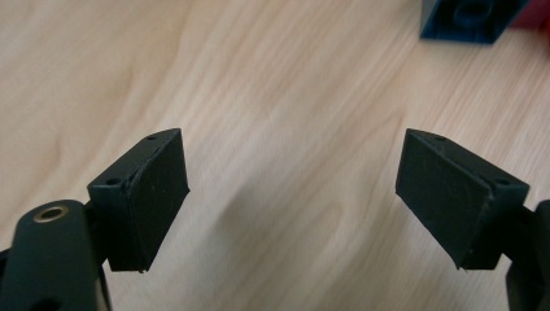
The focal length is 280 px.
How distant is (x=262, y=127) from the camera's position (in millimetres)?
127

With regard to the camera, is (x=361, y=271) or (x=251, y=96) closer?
(x=361, y=271)

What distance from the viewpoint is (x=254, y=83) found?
13.7 centimetres

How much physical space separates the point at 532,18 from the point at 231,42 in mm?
137

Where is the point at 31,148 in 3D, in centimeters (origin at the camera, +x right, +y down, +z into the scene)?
(-12.1, -0.3, 14.0)

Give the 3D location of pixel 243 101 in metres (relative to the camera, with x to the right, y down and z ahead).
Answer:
(-0.014, -0.025, 0.134)

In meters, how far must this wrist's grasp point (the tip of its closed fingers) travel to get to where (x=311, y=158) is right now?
0.010

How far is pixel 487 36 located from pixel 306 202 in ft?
0.365

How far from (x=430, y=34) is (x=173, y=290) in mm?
160

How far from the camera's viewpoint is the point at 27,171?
135 mm

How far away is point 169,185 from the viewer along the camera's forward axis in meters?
0.078

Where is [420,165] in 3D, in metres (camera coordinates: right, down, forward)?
(0.043, 0.003, 0.082)

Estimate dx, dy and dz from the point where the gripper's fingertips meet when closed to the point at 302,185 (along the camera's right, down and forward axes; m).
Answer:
(0.001, 0.006, 0.003)

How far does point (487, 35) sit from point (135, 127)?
0.169 m

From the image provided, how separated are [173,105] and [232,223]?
6.6cm

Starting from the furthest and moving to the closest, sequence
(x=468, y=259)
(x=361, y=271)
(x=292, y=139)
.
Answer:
(x=292, y=139) > (x=361, y=271) > (x=468, y=259)

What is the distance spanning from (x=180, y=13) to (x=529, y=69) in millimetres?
175

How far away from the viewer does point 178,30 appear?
0.156 metres

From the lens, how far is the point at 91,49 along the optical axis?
0.159m

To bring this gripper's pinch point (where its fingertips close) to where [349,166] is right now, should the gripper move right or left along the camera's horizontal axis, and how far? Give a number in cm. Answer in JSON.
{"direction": "right", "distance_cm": 2.1}

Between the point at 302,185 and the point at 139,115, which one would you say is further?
the point at 139,115

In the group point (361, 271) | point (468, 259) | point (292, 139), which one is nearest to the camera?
point (468, 259)

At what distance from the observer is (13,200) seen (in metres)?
0.130

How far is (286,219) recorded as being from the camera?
0.365 ft

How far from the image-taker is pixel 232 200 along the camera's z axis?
4.61 inches

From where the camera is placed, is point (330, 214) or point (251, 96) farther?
point (251, 96)

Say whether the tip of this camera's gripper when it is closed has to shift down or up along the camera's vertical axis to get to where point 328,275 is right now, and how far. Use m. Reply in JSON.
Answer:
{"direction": "down", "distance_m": 0.037}
